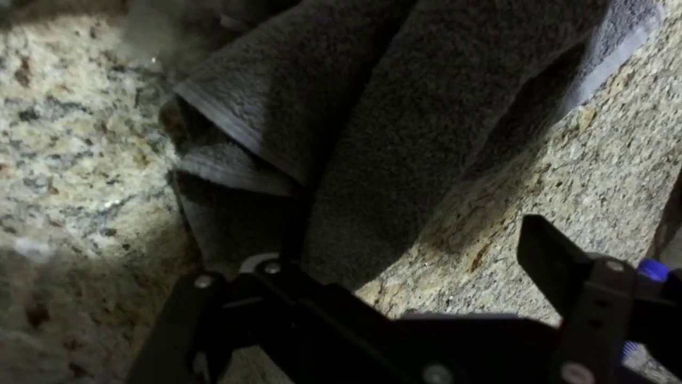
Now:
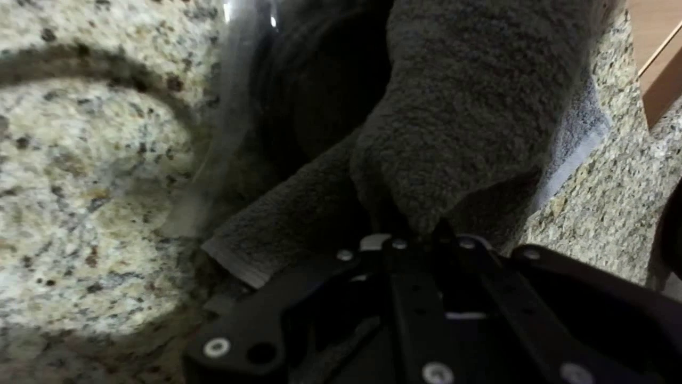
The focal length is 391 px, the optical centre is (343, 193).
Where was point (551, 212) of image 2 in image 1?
[576, 125]
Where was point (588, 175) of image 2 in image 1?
[624, 88]
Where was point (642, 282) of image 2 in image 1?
[655, 226]
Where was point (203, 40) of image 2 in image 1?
out of view
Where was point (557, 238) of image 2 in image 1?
[578, 158]
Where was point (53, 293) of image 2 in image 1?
out of view
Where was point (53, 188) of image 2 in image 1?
out of view
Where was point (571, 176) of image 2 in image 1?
[606, 85]
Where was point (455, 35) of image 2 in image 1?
out of view
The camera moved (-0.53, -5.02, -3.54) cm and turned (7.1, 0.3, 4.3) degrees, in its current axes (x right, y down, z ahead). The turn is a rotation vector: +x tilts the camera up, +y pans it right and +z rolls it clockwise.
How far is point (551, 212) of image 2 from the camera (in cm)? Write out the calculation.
Match in image 1: (576, 125)
Lens distortion: small
With the camera's turn undone = (576, 125) rotated by (-7.1, -0.3, -4.3) degrees = (566, 157)
Disparity in y = 157 - 212 = -55 px
Pixels from centre = 157 - 193 = -36 px
Depth = (focal length * move down - pixels from centre * move ahead) / disparity = (391 * (-5.02) - (-36) * (-3.54)) / (-55) = (-1962.82 - 127.44) / (-55) = -2090.26 / (-55) = 38.0 cm
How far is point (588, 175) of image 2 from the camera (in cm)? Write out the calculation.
Match in image 1: (624, 88)
Lens distortion: small
With the camera's turn undone = (624, 88) rotated by (-7.1, -0.3, -4.3) degrees = (607, 119)
Disparity in y = 119 - 175 = -56 px
Pixels from centre = 119 - 193 = -74 px
Depth = (focal length * move down - pixels from centre * move ahead) / disparity = (391 * (-5.02) - (-74) * (-3.54)) / (-56) = (-1962.82 - 261.96) / (-56) = -2224.78 / (-56) = 39.7 cm
